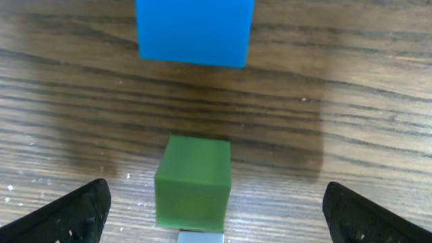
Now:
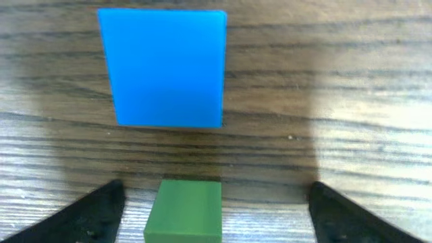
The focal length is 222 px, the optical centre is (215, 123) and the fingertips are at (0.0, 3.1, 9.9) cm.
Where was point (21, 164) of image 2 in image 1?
[31, 109]
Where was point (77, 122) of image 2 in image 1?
[90, 68]
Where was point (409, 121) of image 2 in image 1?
[425, 90]
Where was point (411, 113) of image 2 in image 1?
[428, 81]
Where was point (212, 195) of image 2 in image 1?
[221, 152]
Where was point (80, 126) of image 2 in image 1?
[93, 73]
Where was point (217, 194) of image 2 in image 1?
[225, 151]
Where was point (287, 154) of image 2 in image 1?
[299, 117]
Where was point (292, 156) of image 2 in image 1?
[304, 120]
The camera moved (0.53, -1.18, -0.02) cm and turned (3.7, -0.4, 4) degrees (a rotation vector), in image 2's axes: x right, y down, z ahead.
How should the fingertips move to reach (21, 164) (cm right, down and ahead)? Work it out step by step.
In image 1: (31, 109)
Lens distortion: small
With the camera's turn undone = (31, 109) rotated by (-3.7, 0.4, -4) degrees = (34, 136)
Disparity in y = 136 − 164 = -28 px
Pixels from centre = 136 − 123 = 13 px
Depth = (focal length × move down − pixels from centre × move ahead) ÷ disparity = (222 × (-1.18) − 13 × (-0.02)) ÷ (-28) = (-261.96 − (-0.26)) ÷ (-28) = -261.7 ÷ (-28) = 9.3 cm
Right of the camera = (x − centre x) × depth ÷ focal length = (21 − 215) × 9.3 ÷ 222 = -8.1 cm
Down from the camera = (y − centre y) × depth ÷ focal length = (164 − 123) × 9.3 ÷ 222 = 1.7 cm
From the fingertips = (right, down, depth) − fingertips = (-8.1, 1.7, 9.3) − (0.0, 3.1, 9.9) = (-8.1, -1.4, -0.6) cm
Between the fingers? no
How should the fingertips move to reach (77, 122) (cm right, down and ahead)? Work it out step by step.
In image 1: (90, 68)
Lens distortion: small
With the camera's turn undone = (90, 68) rotated by (-3.7, 0.4, -4) degrees = (91, 92)
Disparity in y = 92 − 122 = -30 px
Pixels from centre = 92 − 123 = -31 px
Depth = (focal length × move down − pixels from centre × move ahead) ÷ disparity = (222 × (-1.18) − (-31) × (-0.02)) ÷ (-30) = (-261.96 − 0.62) ÷ (-30) = -262.58 ÷ (-30) = 8.8 cm
Right of the camera = (x − centre x) × depth ÷ focal length = (77 − 215) × 8.8 ÷ 222 = -5.5 cm
Down from the camera = (y − centre y) × depth ÷ focal length = (122 − 123) × 8.8 ÷ 222 = 0.0 cm
From the fingertips = (right, down, depth) − fingertips = (-5.5, 0.0, 8.8) − (0.0, 3.1, 9.9) = (-5.5, -3.1, -1.1) cm
Between the fingers? no
